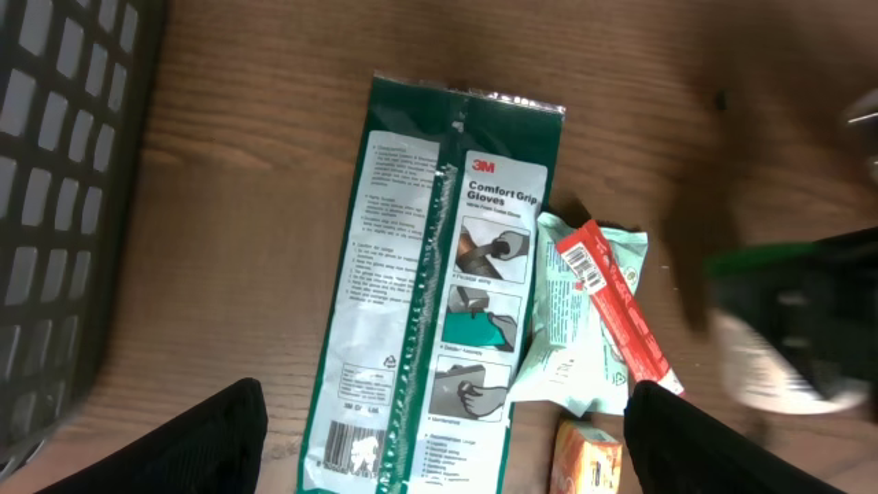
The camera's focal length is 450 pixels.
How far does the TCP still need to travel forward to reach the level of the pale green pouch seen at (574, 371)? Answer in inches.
Approx. 6.0 inches.

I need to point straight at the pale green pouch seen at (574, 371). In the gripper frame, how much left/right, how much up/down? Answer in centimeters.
8.5 centimeters to the right, 12.5 centimeters down.

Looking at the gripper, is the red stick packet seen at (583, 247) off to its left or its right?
Right.

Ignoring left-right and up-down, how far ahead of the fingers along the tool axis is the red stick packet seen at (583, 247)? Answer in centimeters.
Approx. 18.6 centimeters.

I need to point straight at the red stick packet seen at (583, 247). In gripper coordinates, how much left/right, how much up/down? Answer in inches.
3.6 inches to the right, 2.1 inches down.

